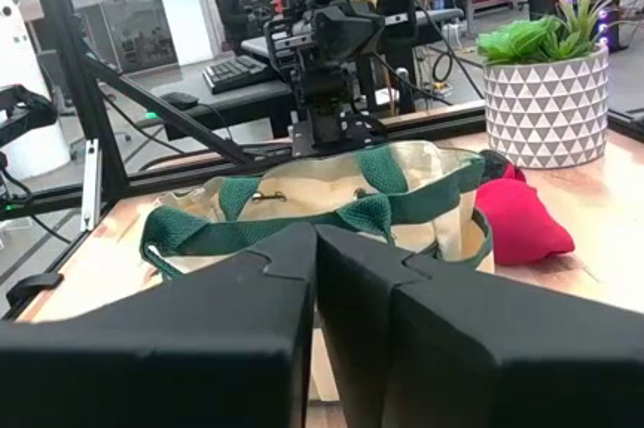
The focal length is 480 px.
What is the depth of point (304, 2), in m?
0.621
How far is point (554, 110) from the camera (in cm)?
53.6
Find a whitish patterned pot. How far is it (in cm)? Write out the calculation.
Location: (546, 98)
Edges: (546, 65), (550, 167)
Size in pixels = sqrt((550 - 546)^2 + (167 - 65)^2) = 102 px
Physical size: about 12.0 cm
Distance from the camera = focal length * physical size / size in pixels = 480 * 12.0 / 102 = 56.5 cm
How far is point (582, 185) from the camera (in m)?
0.512
